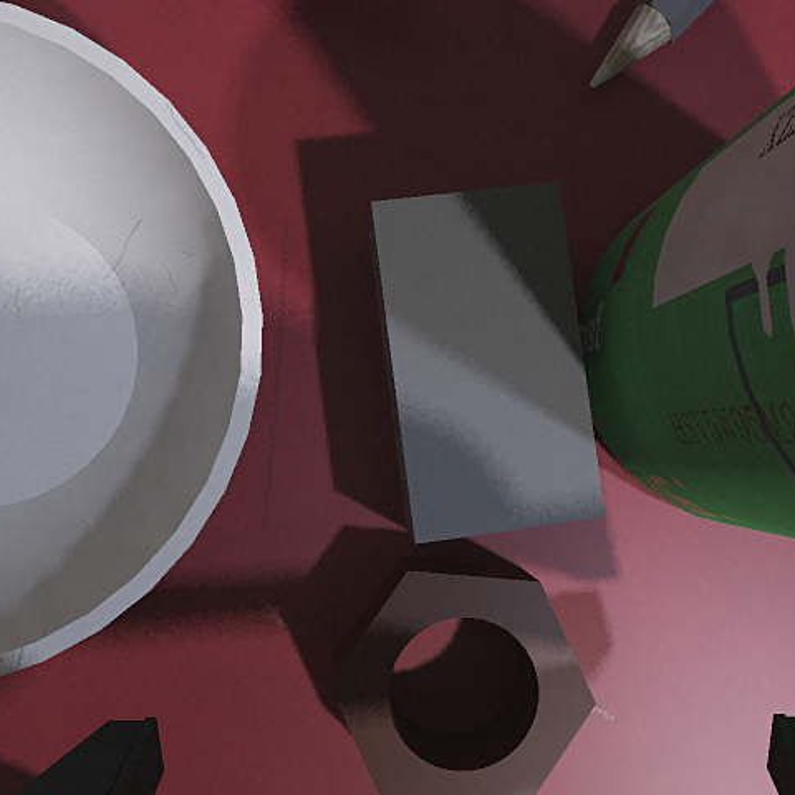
**Question:** How far forward of the tool tip is the bowl at (55, 338), along the tool axis in cm?
**Answer:** 4.6

**Question:** gripper axis vs the block at (484, 361): inside 2 centimetres? Answer yes or no.
**Answer:** No.

**Question:** Which is closest to the pincers, the spot at (149, 330) or the nut at (497, 742)?
**Answer:** nut at (497, 742)

